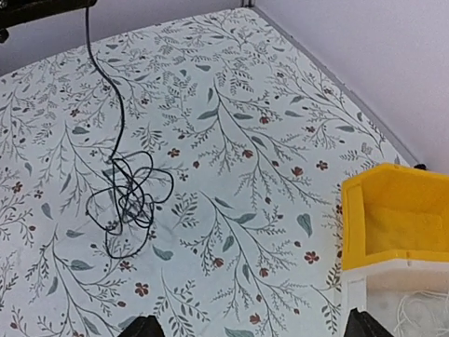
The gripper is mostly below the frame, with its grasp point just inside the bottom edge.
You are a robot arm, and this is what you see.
**Relative to where the hand is now, is the yellow bin near <410, 213> left or right?**
Right.

**What advance is still needed to bring the fingertips level with the floral cloth near <257, 138> in centimetres?**
Approximately 38.5 cm.

**What's the along-axis gap between the gripper tips and the yellow bin near <410, 213> in centimetres?**
Approximately 27.6 cm.

**The floral cloth near <257, 138> right of the gripper? Return a boolean.**
True

